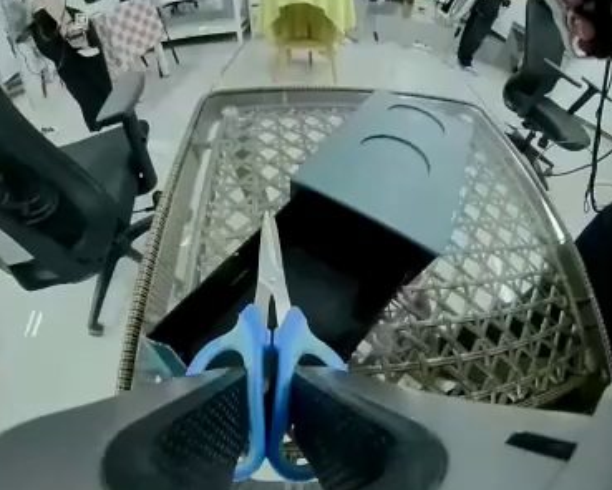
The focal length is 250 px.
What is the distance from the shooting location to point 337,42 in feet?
4.834

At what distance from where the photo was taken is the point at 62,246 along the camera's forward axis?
40.4 centimetres

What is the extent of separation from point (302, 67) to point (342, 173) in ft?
7.252

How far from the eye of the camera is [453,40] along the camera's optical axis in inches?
87.41

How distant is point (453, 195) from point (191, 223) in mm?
298

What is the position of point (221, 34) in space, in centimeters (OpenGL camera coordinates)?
(-95.1, 260.0, -239.9)

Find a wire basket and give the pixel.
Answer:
(496, 309)

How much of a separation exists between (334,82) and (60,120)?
2.498 meters

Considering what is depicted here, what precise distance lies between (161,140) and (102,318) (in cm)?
113.3

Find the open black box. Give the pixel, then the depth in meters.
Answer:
(344, 256), 0.276 meters

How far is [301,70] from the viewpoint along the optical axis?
1.857 meters

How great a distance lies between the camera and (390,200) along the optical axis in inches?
8.84

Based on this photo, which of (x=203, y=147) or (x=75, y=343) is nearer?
(x=203, y=147)

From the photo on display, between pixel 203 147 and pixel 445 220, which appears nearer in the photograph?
pixel 445 220

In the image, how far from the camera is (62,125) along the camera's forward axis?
1.469 meters

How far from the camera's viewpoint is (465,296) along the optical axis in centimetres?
25.4

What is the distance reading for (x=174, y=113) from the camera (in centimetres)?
150.6

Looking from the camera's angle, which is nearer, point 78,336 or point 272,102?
point 272,102

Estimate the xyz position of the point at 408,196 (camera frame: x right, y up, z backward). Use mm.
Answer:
(97, 45, -228)
